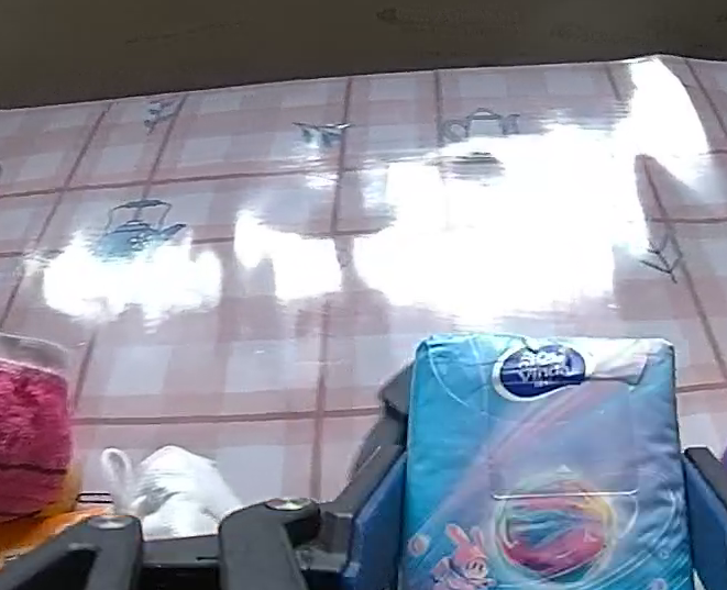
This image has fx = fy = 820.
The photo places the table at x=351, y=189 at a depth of 0.502 m.
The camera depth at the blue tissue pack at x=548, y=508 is 0.128 m.
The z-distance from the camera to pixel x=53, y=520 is 0.321 m.
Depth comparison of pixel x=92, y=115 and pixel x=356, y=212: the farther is pixel x=92, y=115.
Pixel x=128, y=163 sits 0.554 m from the camera.
